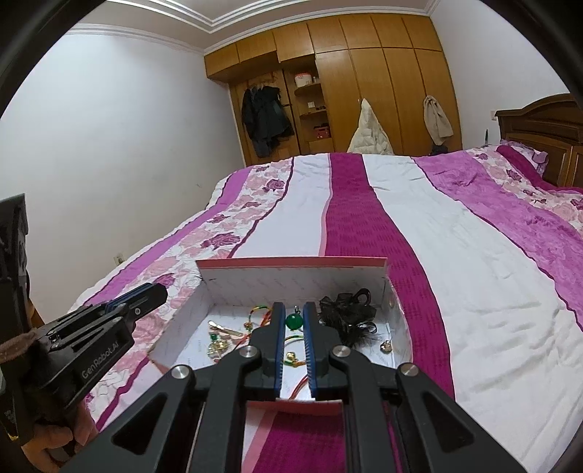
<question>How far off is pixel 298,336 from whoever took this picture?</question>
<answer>Close to 26.8 cm.</answer>
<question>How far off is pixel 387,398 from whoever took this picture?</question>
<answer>Close to 6.1 cm.</answer>
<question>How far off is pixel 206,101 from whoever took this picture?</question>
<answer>Close to 219.8 cm.</answer>
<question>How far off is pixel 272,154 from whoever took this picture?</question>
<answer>Close to 296.5 cm.</answer>
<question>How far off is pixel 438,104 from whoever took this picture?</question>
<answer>Close to 165.2 cm.</answer>
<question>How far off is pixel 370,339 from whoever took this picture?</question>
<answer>Close to 24.0 cm.</answer>
